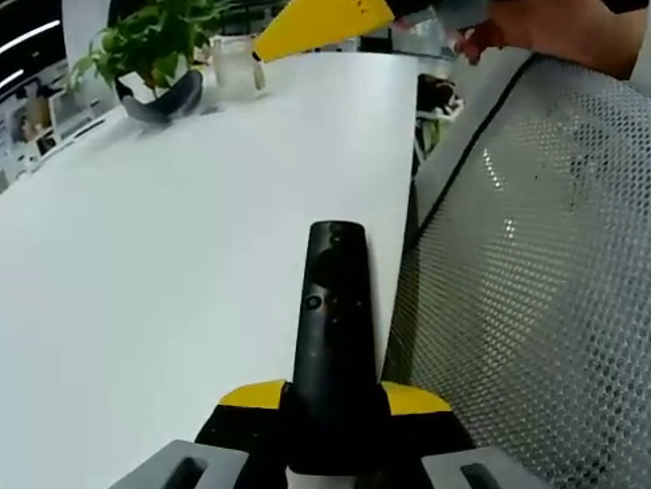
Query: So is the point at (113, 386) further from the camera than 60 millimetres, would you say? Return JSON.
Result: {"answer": true}
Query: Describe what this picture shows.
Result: A gripper with yellow-marked jaws holds a black remote control over a white table, with a leafy plant at the far end and a grey mesh surface on the right.
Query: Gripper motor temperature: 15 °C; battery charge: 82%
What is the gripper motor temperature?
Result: 15 °C
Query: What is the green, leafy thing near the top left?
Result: It is a plant.
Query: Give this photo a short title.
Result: Gripper at work by a table
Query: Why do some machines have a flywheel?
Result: A flywheel stores energy as it spins, which helps keep the machine's speed steady.
